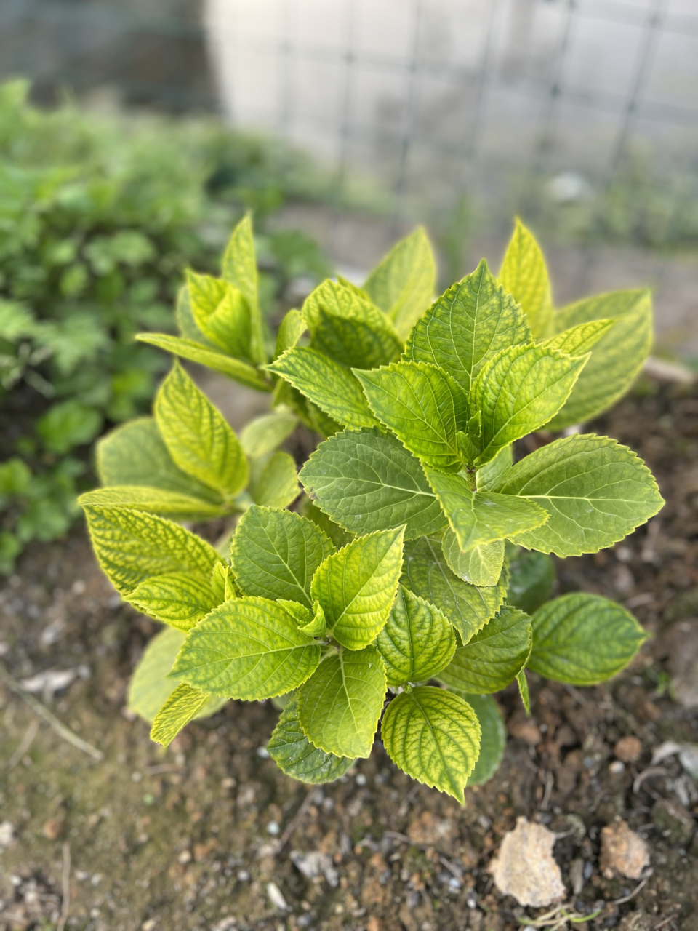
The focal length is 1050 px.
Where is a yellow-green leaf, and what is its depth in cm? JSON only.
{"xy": [246, 282], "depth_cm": 78.5}
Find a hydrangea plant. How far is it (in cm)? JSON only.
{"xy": [379, 508], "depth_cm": 66.6}
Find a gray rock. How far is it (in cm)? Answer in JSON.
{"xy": [528, 866], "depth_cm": 77.1}
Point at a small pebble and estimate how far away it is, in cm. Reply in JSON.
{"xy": [622, 851], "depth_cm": 77.3}
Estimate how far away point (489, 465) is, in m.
0.667
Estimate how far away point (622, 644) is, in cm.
75.1
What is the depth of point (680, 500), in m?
1.038
